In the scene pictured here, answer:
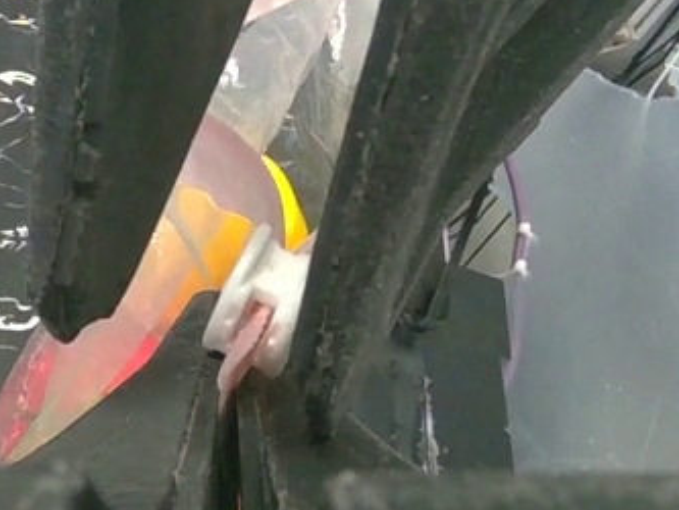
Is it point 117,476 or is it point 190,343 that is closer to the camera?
point 117,476

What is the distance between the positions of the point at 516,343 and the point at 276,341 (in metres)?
0.505

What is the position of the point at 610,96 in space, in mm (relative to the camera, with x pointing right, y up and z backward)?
(247, 147, -836)

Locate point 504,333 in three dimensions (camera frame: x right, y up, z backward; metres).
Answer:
(0.106, -0.051, -0.598)

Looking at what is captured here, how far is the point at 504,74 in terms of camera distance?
107mm

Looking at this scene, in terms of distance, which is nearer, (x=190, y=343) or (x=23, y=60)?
(x=190, y=343)

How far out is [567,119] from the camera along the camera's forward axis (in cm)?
78.4

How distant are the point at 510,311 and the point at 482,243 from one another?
5.4cm

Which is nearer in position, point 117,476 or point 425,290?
point 117,476

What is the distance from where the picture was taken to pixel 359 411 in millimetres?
520

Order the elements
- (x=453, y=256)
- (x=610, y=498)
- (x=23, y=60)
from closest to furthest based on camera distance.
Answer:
(x=610, y=498)
(x=23, y=60)
(x=453, y=256)

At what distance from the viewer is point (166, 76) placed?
0.092 metres

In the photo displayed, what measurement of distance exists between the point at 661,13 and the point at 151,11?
0.826 metres

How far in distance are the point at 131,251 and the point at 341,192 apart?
0.032 m

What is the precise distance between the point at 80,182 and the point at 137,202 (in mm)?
13

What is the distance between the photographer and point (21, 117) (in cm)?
53.5

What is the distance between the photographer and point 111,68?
0.078m

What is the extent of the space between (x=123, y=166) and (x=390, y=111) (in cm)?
3.0

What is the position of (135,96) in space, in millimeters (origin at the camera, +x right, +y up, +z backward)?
(-20, 16, -85)

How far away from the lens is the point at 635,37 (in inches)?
33.15

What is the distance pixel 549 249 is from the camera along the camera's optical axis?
67.3 centimetres

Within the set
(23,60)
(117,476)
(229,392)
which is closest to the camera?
(117,476)

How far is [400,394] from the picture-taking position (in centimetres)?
53.7
